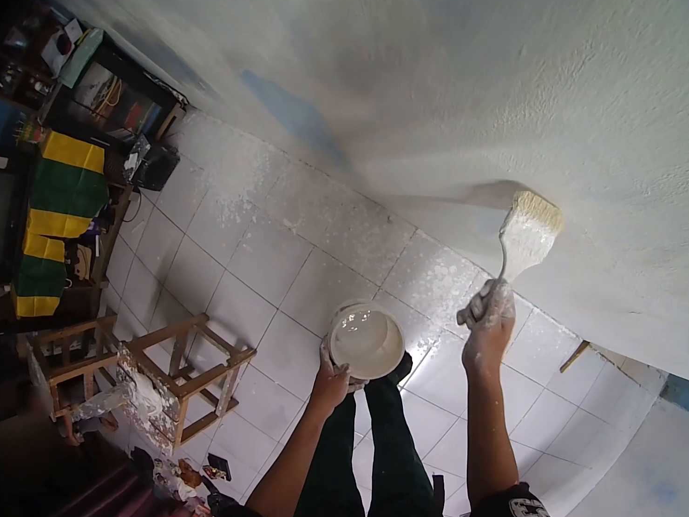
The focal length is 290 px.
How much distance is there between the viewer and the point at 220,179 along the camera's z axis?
1.169m

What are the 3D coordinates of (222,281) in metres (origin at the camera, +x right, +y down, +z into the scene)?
(-0.528, 0.094, 1.154)

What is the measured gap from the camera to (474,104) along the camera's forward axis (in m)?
0.226

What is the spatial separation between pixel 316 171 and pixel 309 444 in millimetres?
966

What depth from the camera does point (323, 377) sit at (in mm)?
464

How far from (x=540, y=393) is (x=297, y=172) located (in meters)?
1.409

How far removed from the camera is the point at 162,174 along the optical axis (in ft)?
3.730

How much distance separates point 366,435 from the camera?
3.371 ft

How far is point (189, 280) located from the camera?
1.187m

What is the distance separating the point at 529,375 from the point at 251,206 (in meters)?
1.367

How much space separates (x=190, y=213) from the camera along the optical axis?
119.2cm

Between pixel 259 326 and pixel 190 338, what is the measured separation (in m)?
0.399

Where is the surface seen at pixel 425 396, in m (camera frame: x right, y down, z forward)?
(0.309, 0.553, 1.017)

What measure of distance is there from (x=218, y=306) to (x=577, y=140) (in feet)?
4.232

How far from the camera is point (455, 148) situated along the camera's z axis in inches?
13.02

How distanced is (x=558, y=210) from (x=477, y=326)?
0.181m

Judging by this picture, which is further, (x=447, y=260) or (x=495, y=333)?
(x=447, y=260)

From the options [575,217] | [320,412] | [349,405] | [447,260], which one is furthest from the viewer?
[447,260]

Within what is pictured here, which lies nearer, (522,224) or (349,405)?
(522,224)

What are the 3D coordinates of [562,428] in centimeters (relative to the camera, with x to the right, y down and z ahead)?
(101.4, 83.4, 88.8)

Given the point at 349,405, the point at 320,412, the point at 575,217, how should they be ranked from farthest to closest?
the point at 349,405
the point at 320,412
the point at 575,217

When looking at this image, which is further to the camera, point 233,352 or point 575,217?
point 233,352

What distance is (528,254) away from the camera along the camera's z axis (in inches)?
11.55
